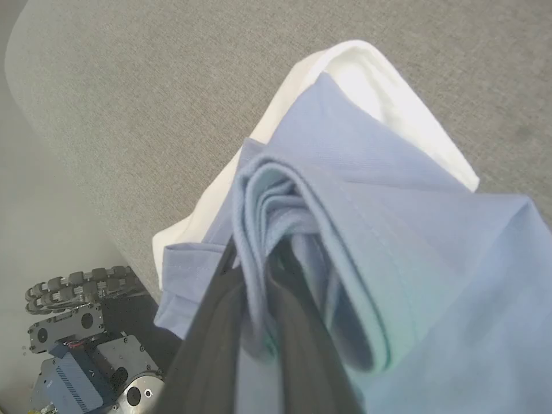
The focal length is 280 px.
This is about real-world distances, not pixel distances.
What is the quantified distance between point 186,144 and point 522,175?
0.642ft

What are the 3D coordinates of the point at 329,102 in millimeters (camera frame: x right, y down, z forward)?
(27, -53, 147)

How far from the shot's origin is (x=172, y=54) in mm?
215

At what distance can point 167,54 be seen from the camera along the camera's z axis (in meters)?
0.217

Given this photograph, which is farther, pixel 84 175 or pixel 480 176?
pixel 84 175

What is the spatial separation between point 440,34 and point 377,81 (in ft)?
0.162

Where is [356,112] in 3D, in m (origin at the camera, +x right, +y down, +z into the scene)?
(0.040, -0.047, 0.146)

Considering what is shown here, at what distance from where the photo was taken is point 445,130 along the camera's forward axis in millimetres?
159

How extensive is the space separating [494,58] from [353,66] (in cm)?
7.4

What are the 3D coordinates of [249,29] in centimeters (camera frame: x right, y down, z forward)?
(-1.9, -12.7, 19.9)

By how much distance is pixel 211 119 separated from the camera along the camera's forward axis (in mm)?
197

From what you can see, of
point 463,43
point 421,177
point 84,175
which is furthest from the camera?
point 84,175

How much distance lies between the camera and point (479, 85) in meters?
0.159

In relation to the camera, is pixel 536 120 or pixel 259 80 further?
pixel 259 80

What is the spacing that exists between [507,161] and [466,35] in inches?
2.96

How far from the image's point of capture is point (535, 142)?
0.149 m

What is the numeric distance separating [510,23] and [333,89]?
109 mm

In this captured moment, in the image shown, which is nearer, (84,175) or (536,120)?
(536,120)

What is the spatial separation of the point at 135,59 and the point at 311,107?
0.574 ft

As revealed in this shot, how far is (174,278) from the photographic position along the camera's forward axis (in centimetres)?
16.9

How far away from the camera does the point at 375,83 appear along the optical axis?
161 mm

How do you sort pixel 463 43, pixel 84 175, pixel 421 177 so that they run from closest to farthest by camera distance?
1. pixel 421 177
2. pixel 463 43
3. pixel 84 175

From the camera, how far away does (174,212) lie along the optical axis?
0.661 feet
